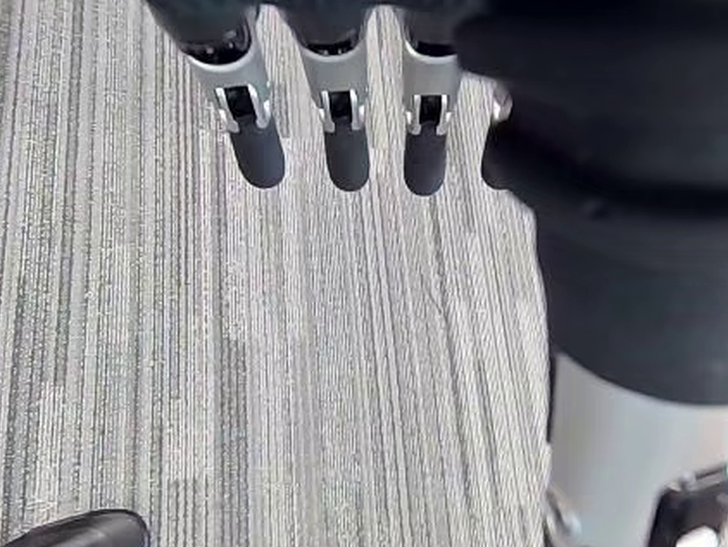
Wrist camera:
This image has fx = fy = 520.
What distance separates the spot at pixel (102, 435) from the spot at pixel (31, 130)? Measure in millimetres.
336 millimetres.
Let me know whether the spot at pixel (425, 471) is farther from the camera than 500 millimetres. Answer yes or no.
Yes.
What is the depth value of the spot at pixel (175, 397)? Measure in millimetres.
569 millimetres.
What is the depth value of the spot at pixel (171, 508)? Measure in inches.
21.3 inches.
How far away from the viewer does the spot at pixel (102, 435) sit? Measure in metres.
0.543 metres.
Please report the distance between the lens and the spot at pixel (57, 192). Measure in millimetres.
591 millimetres.
